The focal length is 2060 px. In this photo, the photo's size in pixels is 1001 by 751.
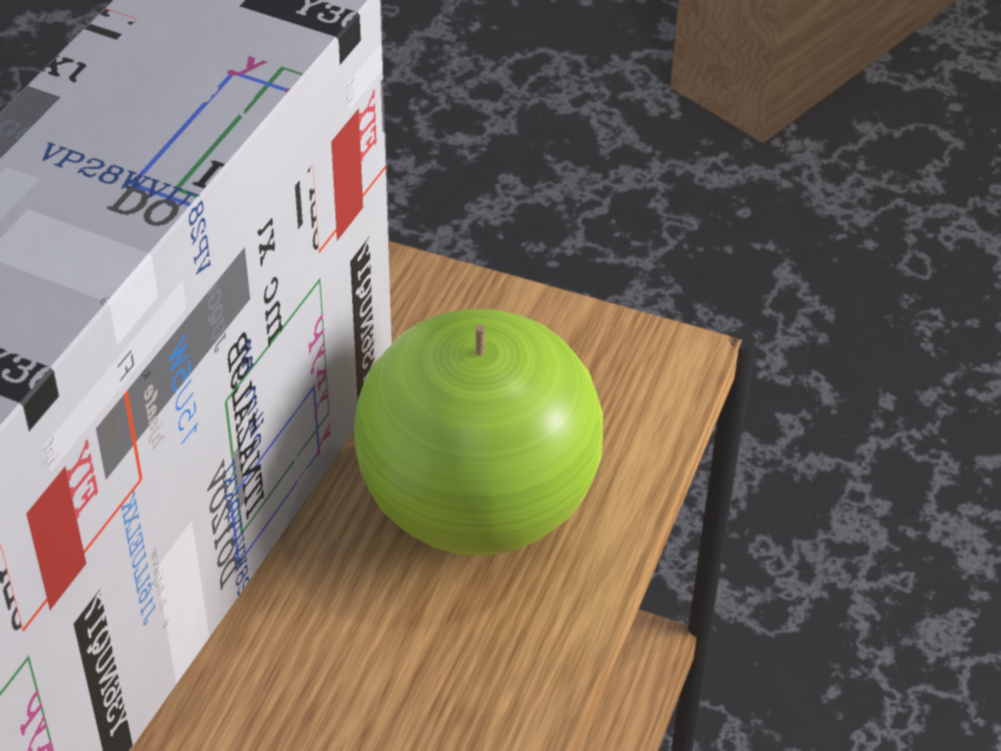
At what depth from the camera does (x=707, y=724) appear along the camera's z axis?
6.083ft

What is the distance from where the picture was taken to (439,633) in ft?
2.02

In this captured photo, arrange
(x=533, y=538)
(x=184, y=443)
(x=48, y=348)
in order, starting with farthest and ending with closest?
1. (x=533, y=538)
2. (x=184, y=443)
3. (x=48, y=348)

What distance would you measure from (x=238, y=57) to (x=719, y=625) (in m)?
1.44

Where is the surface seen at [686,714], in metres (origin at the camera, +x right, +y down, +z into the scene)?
(0.078, 0.141, 0.859)

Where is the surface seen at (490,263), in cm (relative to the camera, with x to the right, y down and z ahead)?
(-1.1, -12.2, 225.3)

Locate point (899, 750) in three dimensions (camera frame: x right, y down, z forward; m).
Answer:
(0.356, 0.335, 1.839)

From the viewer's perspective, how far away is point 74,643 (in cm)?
52.9

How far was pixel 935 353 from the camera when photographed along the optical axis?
7.124ft

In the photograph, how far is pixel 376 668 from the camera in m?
0.61

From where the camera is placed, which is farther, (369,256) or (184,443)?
(369,256)

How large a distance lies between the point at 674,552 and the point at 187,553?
4.718 ft

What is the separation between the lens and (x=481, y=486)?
590 millimetres

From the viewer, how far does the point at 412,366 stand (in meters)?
0.60

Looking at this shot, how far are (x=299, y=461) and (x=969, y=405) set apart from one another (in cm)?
158.6

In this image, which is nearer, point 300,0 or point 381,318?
point 300,0

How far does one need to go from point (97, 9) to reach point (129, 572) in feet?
6.90

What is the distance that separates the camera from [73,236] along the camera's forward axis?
1.641 feet

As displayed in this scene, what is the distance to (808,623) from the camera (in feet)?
6.34

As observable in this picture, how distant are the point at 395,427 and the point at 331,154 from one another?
81mm

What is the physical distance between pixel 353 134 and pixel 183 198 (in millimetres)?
88

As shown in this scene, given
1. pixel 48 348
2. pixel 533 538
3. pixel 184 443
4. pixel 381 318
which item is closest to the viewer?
pixel 48 348

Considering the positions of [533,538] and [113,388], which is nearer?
[113,388]
